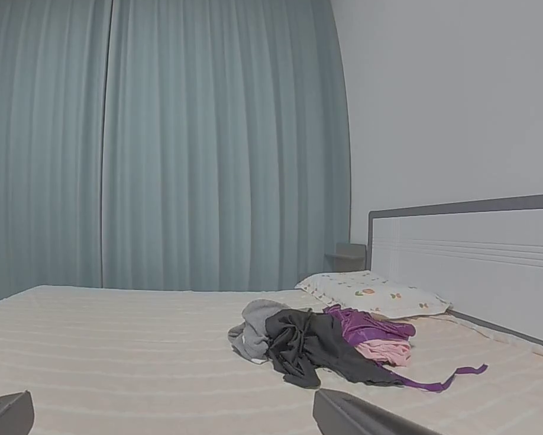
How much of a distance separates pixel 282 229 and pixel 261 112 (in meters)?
0.800

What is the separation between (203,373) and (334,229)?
170.9 cm

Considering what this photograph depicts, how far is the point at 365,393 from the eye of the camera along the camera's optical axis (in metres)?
0.586

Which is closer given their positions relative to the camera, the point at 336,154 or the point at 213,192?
the point at 213,192

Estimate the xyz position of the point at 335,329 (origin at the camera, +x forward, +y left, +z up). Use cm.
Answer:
(81.9, -18.4, -29.5)

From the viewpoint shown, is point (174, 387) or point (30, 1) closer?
point (174, 387)

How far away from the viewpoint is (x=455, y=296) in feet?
3.911

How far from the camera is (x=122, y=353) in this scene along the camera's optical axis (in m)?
0.672

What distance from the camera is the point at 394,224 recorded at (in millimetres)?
1663

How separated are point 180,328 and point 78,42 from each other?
2.140 m

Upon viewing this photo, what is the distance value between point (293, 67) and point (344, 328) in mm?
1891

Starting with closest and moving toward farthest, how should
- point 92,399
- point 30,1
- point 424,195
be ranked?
point 92,399 < point 424,195 < point 30,1

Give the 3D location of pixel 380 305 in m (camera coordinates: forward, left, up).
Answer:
(1.172, -0.428, -0.325)

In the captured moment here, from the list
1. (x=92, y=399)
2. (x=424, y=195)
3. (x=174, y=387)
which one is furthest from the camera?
(x=424, y=195)

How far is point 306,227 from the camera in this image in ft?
6.980

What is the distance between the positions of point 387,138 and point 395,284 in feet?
2.849

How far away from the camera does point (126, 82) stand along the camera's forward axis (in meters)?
1.845

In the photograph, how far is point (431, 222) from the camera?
138.9 centimetres

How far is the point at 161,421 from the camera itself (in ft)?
1.394

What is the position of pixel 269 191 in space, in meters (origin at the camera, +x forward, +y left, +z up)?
(2.058, 0.011, 0.172)

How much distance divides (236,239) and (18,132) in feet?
5.653

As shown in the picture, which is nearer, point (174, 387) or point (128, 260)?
point (174, 387)

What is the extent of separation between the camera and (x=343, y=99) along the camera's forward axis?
2227 mm
